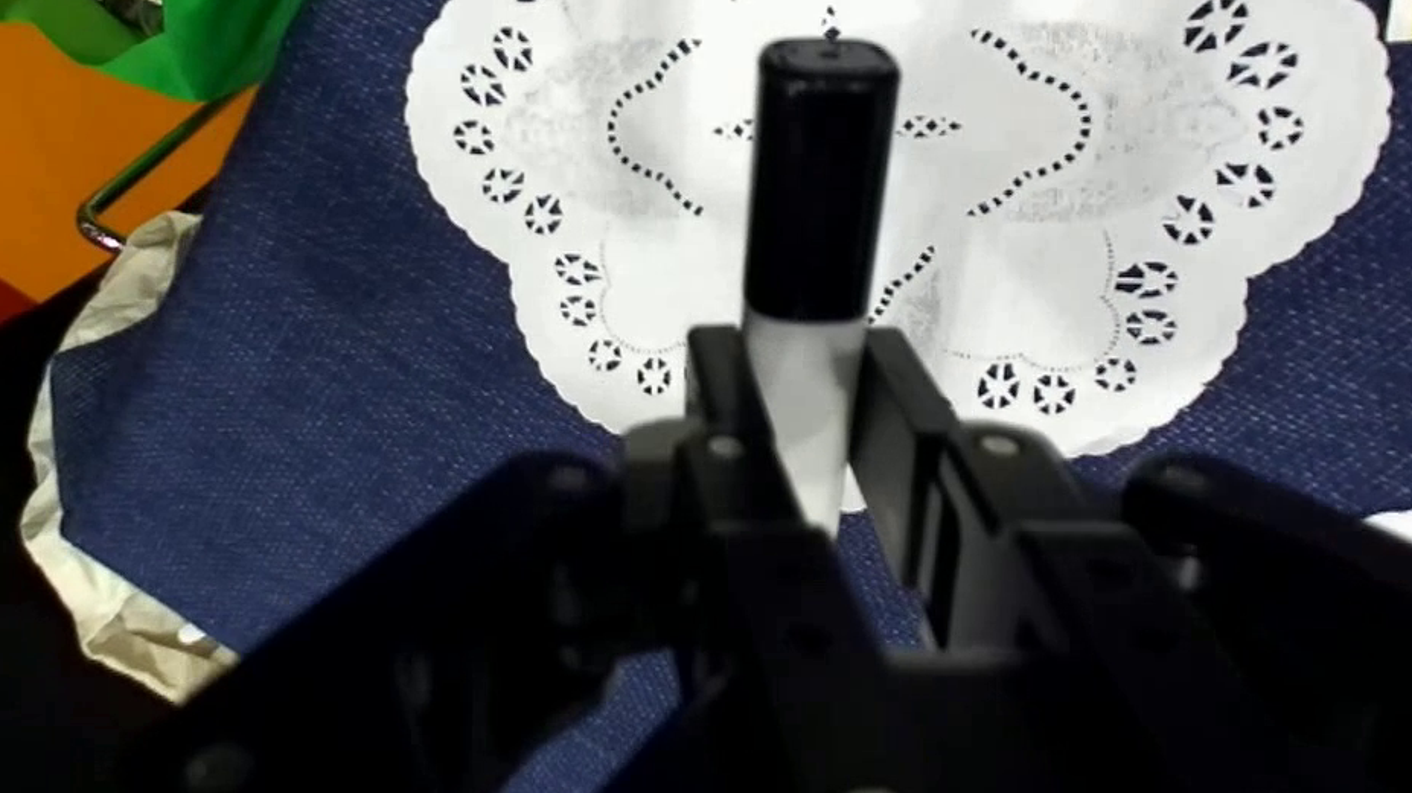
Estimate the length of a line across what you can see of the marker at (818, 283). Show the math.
True size ≈ 1.9 cm
Endpoints: (745, 275), (871, 290)
Size in pixels = sqrt((871 - 745)^2 + (290 - 275)^2) = 127 px
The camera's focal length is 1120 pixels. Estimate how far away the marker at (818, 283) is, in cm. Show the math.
Depth = focal length * true size / size in pixels = 1120 * 1.9 / 127 = 16.8 cm
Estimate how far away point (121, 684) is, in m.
0.700
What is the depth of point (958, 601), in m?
0.127
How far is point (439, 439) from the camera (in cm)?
39.6
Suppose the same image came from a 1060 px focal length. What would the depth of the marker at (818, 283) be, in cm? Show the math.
Depth = focal length * true size / size in pixels = 1060 * 1.9 / 127 = 15.9 cm
